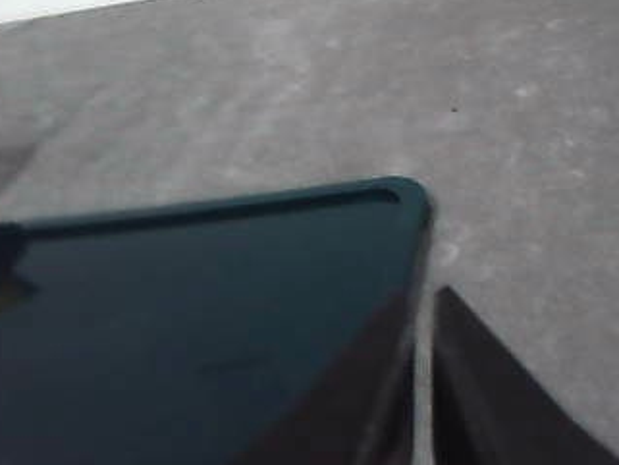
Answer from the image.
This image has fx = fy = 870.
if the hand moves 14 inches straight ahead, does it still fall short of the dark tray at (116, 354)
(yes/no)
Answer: no
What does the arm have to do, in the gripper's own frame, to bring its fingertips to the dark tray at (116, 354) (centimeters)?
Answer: 12.3 centimeters left, then 14.8 centimeters down, then 19.0 centimeters forward
